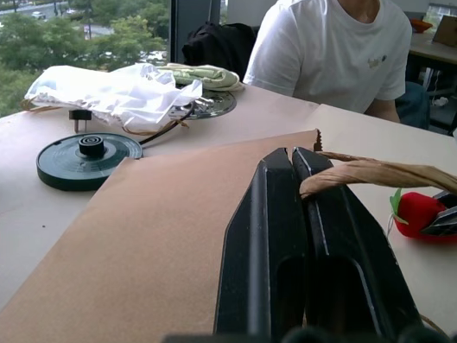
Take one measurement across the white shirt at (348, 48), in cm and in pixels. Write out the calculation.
True size ≈ 39.0 cm
Endpoints: (262, 23), (405, 65)
Apparent size = √((405 − 262)² + (65 − 23)²) = 149 px
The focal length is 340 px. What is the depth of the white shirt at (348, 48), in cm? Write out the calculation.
Depth = focal length × true size ÷ apparent size = 340 × 39.0 ÷ 149 = 89.0 cm
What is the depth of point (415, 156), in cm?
55.1
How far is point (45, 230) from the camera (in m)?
0.31
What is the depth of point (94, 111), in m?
0.48
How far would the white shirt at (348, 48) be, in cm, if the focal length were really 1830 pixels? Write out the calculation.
Depth = focal length × true size ÷ apparent size = 1830 × 39.0 ÷ 149 = 479.0 cm
